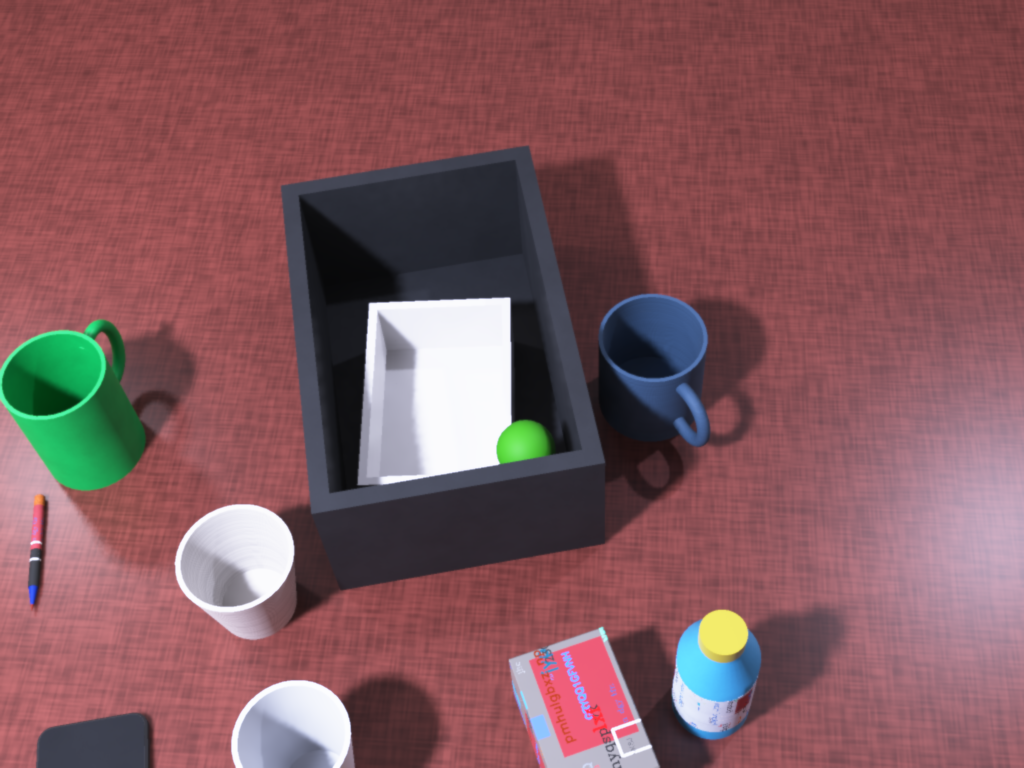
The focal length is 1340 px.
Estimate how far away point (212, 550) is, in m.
0.964
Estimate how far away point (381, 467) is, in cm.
104.2
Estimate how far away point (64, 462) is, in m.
1.016
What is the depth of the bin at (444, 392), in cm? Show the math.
Physical size ≈ 11.3 cm
Opposite edges: (364, 394), (513, 391)
Apparent size = √((513 - 364)² + (394 - 391)²) = 149 px
Distance = focal length × physical size / apparent size = 1340 × 11.3 / 149 = 101.6 cm
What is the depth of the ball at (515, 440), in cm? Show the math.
Physical size ≈ 4.0 cm
Opposite edges: (496, 444), (551, 435)
Apparent size = √((551 - 496)² + (444 - 435)²) = 56 px
Distance = focal length × physical size / apparent size = 1340 × 4.0 / 56 = 95.7 cm
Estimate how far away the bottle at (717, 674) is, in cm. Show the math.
Physical size ≈ 5.1 cm
Opposite edges: (675, 668), (756, 680)
Apparent size = √((756 - 675)² + (680 - 668)²) = 82 px
Distance = focal length × physical size / apparent size = 1340 × 5.1 / 82 = 83.3 cm
